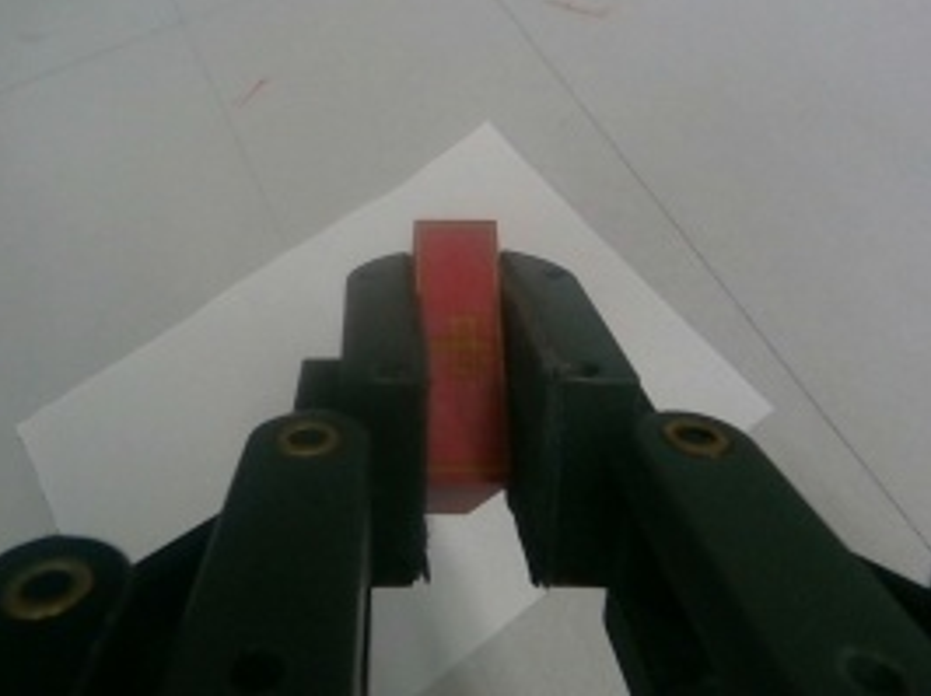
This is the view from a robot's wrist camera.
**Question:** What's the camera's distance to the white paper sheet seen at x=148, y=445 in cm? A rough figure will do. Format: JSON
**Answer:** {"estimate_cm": 18}

